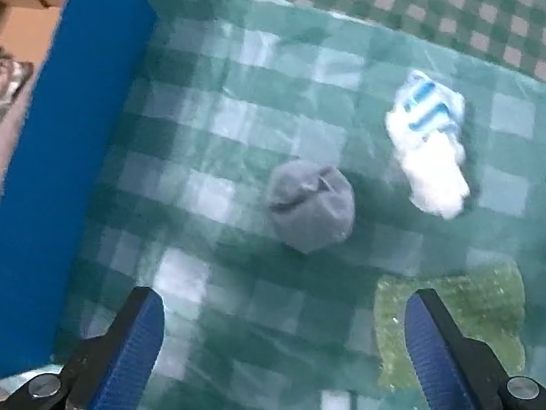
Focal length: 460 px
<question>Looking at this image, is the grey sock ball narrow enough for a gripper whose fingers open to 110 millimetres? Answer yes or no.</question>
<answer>yes</answer>
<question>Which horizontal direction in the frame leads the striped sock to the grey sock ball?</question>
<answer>left</answer>
